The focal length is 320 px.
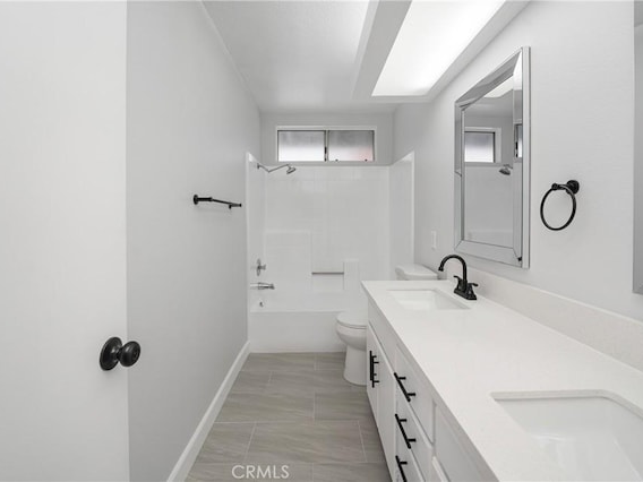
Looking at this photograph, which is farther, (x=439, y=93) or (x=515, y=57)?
(x=439, y=93)

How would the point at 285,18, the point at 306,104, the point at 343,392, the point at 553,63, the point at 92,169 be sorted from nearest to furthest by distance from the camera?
the point at 92,169, the point at 553,63, the point at 285,18, the point at 343,392, the point at 306,104

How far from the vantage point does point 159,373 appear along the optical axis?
1360 mm

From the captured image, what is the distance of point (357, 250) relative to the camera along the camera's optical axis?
3.89 metres

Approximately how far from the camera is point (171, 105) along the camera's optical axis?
1.46 metres

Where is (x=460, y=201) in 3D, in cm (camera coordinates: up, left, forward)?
(24, -84, 196)

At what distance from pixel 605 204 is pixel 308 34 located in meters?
1.92

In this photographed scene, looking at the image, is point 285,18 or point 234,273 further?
point 234,273

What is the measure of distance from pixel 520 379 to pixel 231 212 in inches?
83.8

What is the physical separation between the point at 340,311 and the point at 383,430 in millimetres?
1506

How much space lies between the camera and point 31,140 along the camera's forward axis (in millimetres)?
476

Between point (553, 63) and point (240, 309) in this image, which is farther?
point (240, 309)

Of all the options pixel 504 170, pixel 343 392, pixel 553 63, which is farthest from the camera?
pixel 343 392

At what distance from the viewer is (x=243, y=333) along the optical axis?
113 inches

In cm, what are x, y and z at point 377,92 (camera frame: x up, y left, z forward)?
(102, -38, 219)

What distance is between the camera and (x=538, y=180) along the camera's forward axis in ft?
4.32

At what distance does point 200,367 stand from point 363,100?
2038mm

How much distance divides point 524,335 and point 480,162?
98 centimetres

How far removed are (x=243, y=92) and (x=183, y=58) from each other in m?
1.31

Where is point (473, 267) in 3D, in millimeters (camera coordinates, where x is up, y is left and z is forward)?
(-152, -866, 1834)

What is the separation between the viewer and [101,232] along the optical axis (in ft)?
2.08

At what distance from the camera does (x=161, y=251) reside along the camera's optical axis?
1.37m

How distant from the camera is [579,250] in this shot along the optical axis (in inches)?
44.0
